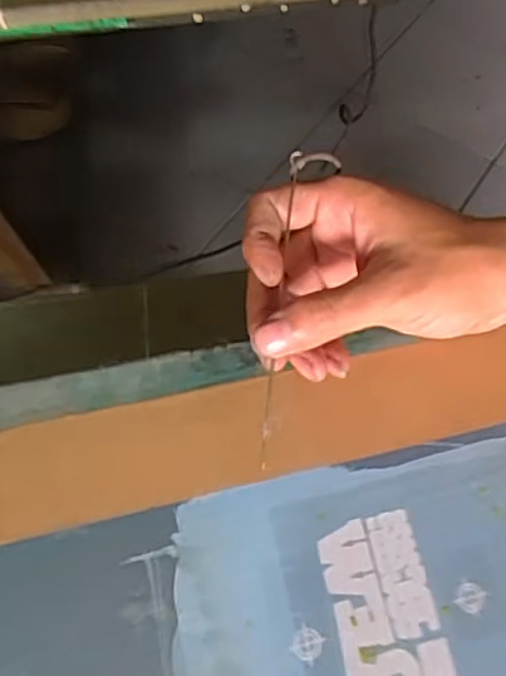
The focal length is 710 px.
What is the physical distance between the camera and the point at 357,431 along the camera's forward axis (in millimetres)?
336

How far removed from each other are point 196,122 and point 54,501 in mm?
1575

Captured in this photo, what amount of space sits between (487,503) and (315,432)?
82 mm

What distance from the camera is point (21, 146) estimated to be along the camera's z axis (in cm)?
132.7

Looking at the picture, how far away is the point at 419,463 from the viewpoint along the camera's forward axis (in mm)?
332

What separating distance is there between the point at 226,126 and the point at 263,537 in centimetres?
162.4

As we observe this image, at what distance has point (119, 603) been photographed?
31.0 centimetres

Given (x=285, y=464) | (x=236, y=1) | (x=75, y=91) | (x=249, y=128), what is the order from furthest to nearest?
(x=249, y=128), (x=75, y=91), (x=236, y=1), (x=285, y=464)

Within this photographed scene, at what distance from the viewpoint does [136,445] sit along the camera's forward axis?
33.1cm

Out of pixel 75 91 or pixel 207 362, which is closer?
pixel 207 362

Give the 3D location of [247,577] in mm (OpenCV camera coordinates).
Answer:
(0, 93, 313)

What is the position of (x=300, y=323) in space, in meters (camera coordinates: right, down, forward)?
(0.021, -0.008, 0.299)

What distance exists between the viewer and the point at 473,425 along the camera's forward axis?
34.0 centimetres

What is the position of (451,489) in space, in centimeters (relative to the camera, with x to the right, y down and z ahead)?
(8.9, 6.5, 32.8)

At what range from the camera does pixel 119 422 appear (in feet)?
1.102

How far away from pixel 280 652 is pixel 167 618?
4.6cm

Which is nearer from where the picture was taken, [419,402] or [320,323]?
[320,323]

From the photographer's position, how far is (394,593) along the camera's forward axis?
0.310 metres

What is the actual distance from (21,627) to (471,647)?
17.4cm

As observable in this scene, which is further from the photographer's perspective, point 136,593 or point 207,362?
point 207,362

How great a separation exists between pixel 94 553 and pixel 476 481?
0.165 m

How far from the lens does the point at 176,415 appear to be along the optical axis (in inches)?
13.33

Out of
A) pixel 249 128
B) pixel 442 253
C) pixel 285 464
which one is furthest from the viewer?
pixel 249 128
